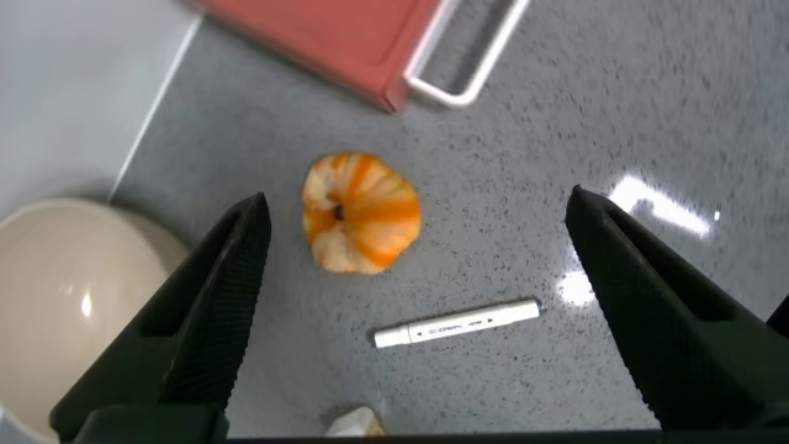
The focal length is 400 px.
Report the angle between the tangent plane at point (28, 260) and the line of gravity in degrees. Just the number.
33

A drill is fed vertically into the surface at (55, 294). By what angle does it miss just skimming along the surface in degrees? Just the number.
37

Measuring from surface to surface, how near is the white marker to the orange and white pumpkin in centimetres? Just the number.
5.4

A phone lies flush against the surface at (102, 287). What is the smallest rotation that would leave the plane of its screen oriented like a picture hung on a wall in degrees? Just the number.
61

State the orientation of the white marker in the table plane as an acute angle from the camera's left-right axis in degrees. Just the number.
15

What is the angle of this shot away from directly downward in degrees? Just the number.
10

